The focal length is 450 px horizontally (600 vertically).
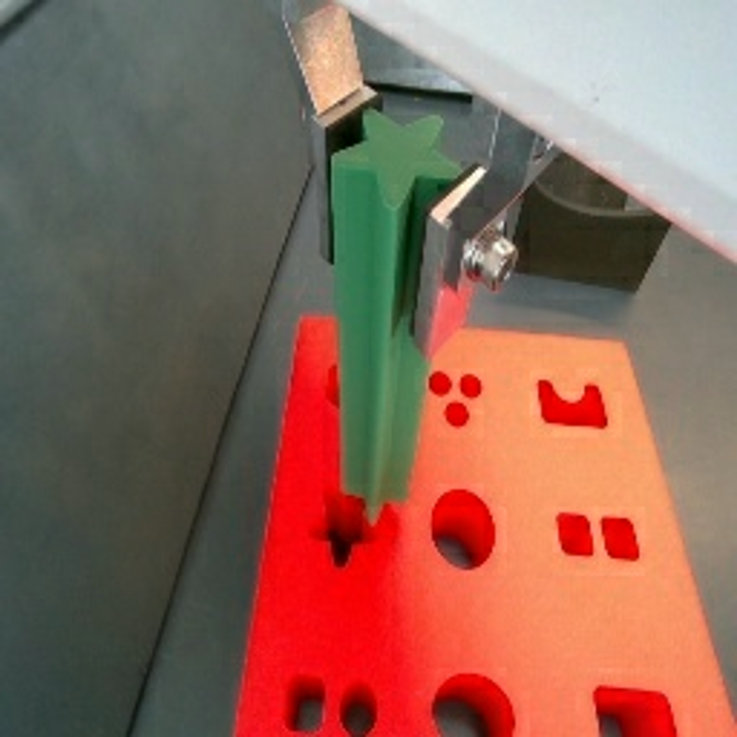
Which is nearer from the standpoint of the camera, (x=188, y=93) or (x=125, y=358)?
(x=125, y=358)

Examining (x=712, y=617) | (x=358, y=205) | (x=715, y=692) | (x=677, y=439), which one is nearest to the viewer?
(x=358, y=205)

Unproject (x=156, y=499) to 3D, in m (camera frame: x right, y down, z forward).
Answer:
(-0.126, 0.060, 0.278)

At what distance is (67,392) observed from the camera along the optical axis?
0.252 m

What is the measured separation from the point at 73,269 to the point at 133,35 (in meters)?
0.162

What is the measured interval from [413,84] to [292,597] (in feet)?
1.613

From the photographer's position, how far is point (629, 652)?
21.9 cm

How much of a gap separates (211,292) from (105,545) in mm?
155

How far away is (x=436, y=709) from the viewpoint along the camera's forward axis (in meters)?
0.242

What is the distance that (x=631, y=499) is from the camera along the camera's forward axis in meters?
0.257

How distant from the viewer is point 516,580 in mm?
235

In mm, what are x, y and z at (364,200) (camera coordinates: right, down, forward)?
(1, -34, 119)

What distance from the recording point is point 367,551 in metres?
0.241

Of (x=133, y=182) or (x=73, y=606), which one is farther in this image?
(x=133, y=182)

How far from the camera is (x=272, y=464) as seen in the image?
1.051ft

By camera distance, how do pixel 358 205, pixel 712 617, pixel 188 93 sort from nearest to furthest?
pixel 358 205 → pixel 712 617 → pixel 188 93

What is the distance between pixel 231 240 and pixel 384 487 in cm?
23.7

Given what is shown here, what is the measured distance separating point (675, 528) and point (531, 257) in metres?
0.212

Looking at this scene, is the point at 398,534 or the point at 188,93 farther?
the point at 188,93

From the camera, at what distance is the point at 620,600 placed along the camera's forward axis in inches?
9.09

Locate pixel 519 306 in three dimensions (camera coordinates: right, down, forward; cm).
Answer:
(14.1, -4.3, 39.7)

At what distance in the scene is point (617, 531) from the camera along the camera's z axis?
25.5cm

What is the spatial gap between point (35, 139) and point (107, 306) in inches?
3.31
